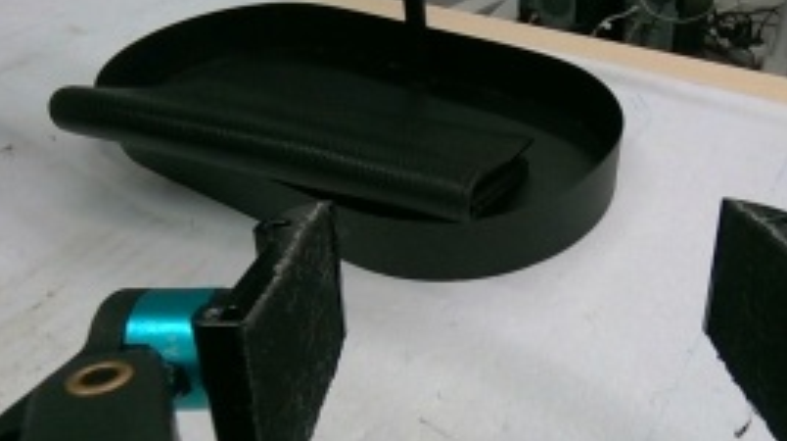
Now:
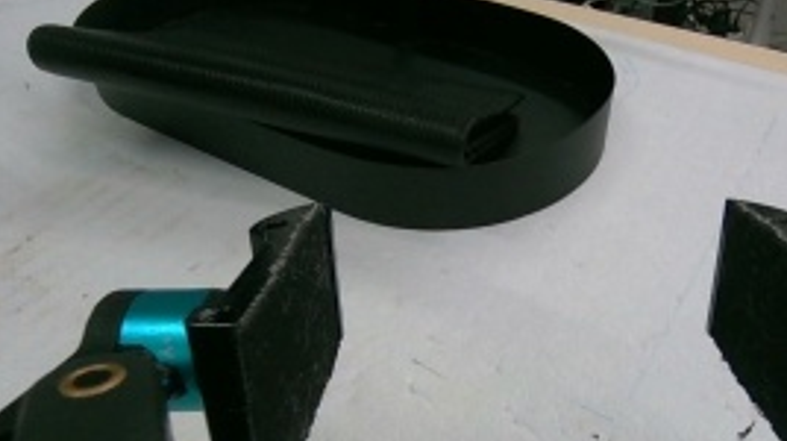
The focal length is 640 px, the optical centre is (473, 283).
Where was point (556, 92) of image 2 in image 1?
[566, 132]
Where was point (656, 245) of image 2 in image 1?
[666, 293]
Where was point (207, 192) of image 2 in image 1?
[221, 244]
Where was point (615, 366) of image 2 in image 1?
[623, 424]
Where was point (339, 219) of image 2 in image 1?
[347, 267]
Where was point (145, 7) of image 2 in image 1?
[165, 56]
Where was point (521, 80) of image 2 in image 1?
[531, 121]
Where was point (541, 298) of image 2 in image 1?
[549, 352]
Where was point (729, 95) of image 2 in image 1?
[743, 131]
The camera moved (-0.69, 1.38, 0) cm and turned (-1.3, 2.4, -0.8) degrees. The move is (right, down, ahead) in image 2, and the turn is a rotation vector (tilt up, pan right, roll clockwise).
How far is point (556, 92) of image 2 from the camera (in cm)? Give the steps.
Match in image 1: (566, 132)
Lens distortion: small
Corrected for the turn = (566, 132) rotated by (1.3, -2.4, 0.8) degrees = (541, 119)
Shift in y = 119 - 92 = 27 px
Pixels from centre = 119 - 283 = -164 px
Depth = (focal length × move down - pixels from centre × move ahead) / shift = (640 × 1.38 - (-164) × 0) / 27 = (883.2 - 0) / 27 = 883.2 / 27 = 32.7 cm
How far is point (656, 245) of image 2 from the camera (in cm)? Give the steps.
Match in image 1: (666, 293)
Lens distortion: small
Corrected for the turn = (666, 293) rotated by (1.3, -2.4, 0.8) degrees = (637, 281)
Shift in y = 281 - 245 = 36 px
Pixels from centre = 281 - 283 = -2 px
Depth = (focal length × move down - pixels from centre × move ahead) / shift = (640 × 1.38 - (-2) × 0) / 36 = (883.2 - 0) / 36 = 883.2 / 36 = 24.5 cm
